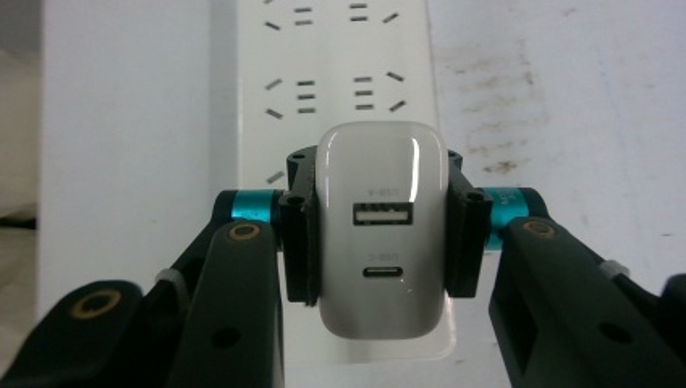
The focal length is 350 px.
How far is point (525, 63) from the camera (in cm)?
18.4
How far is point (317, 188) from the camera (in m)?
0.09
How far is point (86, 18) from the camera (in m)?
0.20
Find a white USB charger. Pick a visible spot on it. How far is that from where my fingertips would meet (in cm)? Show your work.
Where the fingertips would meet: at (370, 213), depth ≈ 11.2 cm
White USB charger: at (384, 227), depth ≈ 9.2 cm
Ahead = object depth - fingertip depth = 9.2 - 11.2 = -2.0 cm
Right of the fingertips ≈ 0.2 cm
Down from the fingertips ≈ 0.2 cm
Straight-line distance = √(ahead² + right² + down²) = √((-2.0)² + 0.2² + 0.2²) = 2.0 cm
